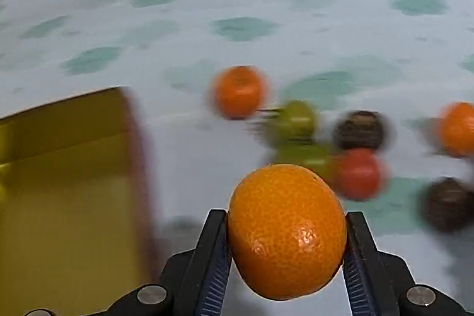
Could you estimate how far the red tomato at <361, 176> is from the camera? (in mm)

238 mm

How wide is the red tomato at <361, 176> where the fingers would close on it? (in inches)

1.3 in

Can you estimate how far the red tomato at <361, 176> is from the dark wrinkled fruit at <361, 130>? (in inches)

1.5 in

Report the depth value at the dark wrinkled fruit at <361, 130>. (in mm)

263 mm

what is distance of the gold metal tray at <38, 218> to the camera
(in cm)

23.9 cm

